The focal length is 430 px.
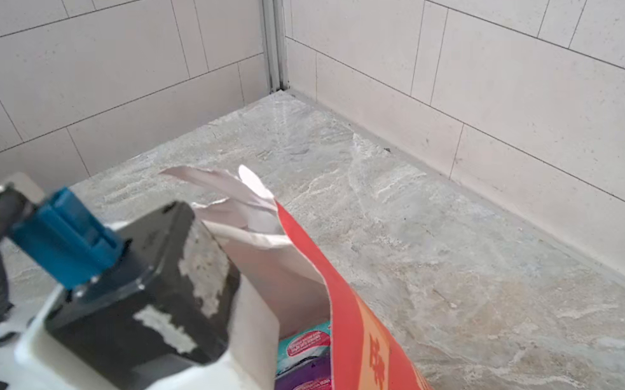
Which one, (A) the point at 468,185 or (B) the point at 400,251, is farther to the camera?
(A) the point at 468,185

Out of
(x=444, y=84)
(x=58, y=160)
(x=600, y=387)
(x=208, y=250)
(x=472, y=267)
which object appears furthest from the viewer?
(x=58, y=160)

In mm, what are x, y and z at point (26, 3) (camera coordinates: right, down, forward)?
(-361, -219, 627)

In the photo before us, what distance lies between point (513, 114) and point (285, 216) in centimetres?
49.0

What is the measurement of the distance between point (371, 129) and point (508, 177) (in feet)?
0.859

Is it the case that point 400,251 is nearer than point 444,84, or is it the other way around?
point 400,251

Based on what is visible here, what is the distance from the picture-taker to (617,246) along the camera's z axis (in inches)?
20.19

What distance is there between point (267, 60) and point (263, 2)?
0.304ft

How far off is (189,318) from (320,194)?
0.539 metres

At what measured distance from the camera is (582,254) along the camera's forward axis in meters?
0.545

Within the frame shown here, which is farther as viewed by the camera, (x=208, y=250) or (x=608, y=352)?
(x=608, y=352)

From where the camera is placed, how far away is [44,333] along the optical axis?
93 millimetres

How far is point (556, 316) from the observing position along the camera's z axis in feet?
1.489

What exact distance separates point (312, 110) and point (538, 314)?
0.504 metres

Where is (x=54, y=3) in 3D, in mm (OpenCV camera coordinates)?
(-337, -227, 647)

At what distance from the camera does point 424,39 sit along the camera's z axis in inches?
24.91

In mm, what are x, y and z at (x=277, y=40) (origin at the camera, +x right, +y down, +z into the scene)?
(-63, -257, 874)

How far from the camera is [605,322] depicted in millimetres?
445

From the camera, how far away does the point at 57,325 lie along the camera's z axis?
0.092m

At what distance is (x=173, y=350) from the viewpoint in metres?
0.095

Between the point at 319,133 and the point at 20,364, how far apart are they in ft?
2.221

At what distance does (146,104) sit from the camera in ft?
2.537

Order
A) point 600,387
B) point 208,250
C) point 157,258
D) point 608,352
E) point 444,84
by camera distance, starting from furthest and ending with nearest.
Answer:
point 444,84
point 608,352
point 600,387
point 208,250
point 157,258
